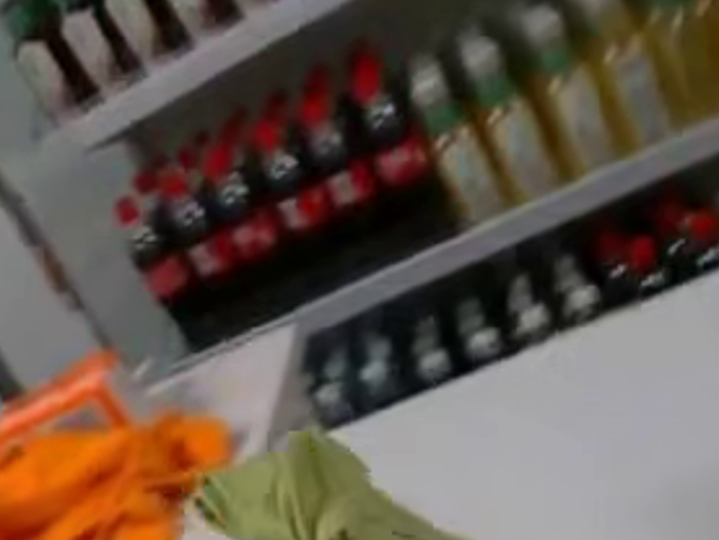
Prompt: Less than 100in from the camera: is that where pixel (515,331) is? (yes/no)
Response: yes

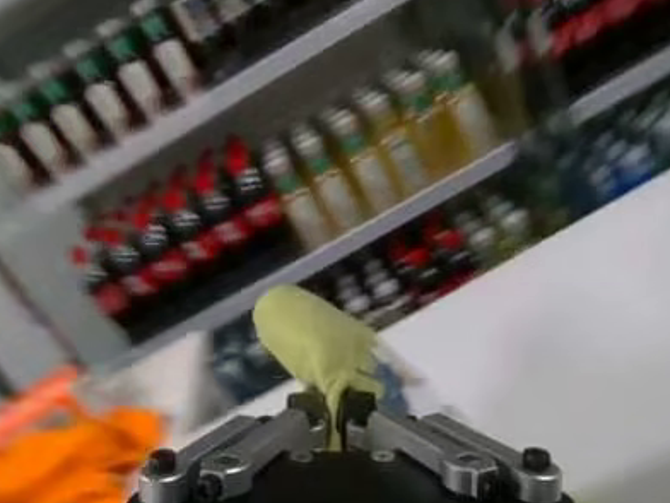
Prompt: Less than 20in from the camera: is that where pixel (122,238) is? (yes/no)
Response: no

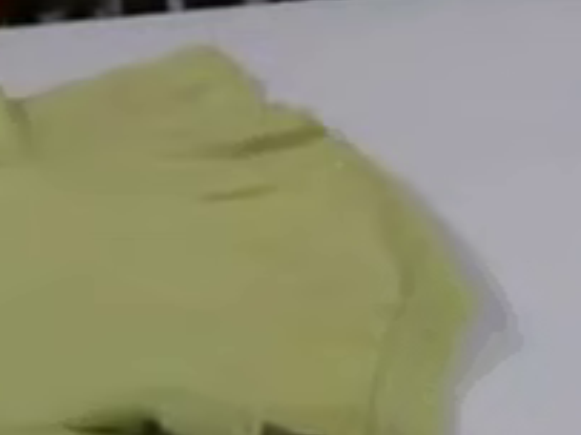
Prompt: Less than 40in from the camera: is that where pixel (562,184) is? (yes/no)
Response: yes

